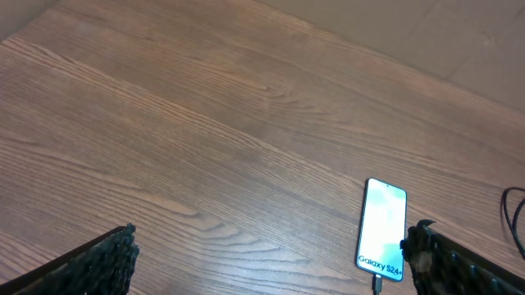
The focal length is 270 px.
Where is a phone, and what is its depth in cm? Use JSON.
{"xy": [383, 218], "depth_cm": 44.7}
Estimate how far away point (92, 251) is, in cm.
7.5
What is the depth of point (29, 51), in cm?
48.0
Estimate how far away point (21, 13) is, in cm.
50.3
